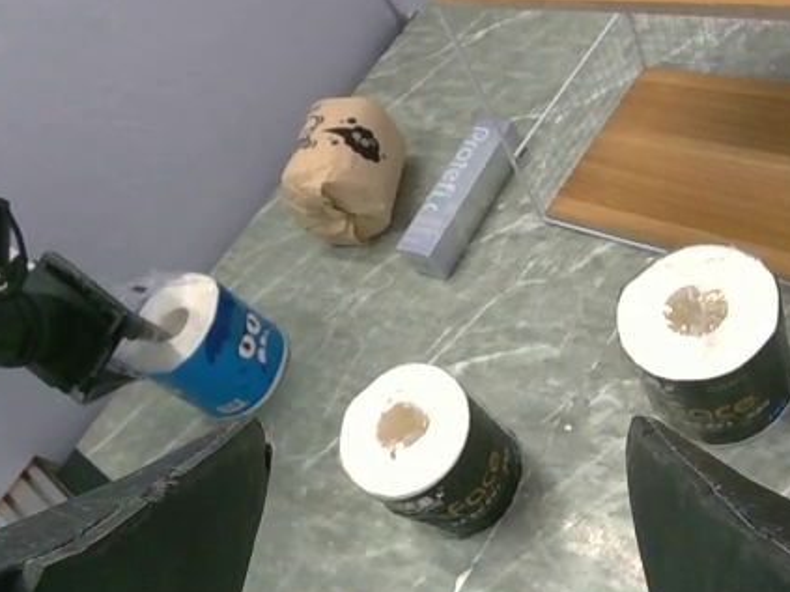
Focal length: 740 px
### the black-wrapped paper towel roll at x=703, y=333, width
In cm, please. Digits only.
9.1

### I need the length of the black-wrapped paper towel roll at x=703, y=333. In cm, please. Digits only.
13.2

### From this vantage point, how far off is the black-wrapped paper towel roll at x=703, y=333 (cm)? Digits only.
44.4

